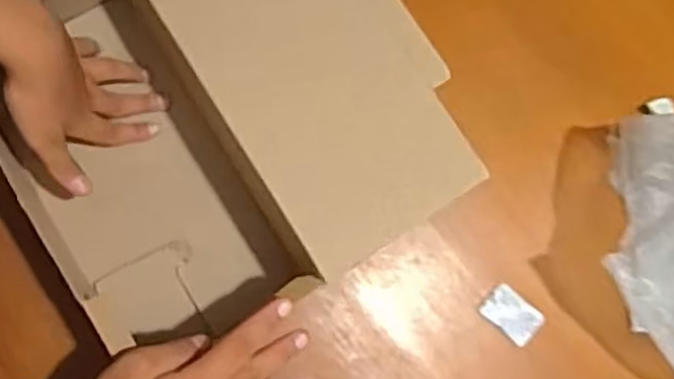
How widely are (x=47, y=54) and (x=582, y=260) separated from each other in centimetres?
42.1

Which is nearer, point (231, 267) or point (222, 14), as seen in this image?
point (222, 14)

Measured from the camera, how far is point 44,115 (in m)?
0.466

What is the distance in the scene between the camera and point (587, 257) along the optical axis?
621mm

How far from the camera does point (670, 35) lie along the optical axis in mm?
648

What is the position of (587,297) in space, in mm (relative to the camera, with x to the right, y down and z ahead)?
(183, 79, 620)

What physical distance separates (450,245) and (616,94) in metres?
0.179

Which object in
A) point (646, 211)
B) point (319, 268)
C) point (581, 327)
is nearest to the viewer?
point (319, 268)

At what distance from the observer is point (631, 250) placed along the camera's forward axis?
544mm

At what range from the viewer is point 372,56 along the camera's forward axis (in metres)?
0.531

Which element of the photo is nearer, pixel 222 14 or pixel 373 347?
pixel 222 14

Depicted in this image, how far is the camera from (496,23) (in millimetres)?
638

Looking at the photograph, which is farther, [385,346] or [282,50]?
[385,346]

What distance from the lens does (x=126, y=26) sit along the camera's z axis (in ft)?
1.884

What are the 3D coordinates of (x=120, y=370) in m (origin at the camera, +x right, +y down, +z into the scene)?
(-0.126, 0.104, 0.437)

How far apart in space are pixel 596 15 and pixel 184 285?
15.23 inches

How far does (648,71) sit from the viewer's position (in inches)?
25.28

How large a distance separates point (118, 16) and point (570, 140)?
1.204 ft

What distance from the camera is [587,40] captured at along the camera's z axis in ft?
2.092

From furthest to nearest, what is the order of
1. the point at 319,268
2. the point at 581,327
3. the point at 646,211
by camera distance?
the point at 581,327 > the point at 646,211 > the point at 319,268

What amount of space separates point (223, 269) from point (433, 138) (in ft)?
0.586

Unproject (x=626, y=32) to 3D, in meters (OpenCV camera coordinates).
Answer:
(0.224, -0.125, 0.642)

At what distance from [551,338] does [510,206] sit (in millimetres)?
100
